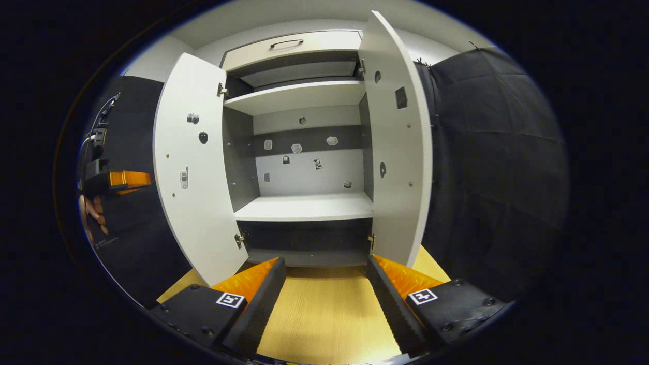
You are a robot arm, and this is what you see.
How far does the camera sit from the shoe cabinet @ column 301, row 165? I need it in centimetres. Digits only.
72.6
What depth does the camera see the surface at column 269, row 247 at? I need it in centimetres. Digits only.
63.4
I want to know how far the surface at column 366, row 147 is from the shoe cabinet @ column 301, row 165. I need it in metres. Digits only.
0.292
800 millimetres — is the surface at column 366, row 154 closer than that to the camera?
yes
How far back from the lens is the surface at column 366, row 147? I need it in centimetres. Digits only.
61.9
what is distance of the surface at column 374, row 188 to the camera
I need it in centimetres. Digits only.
44.8
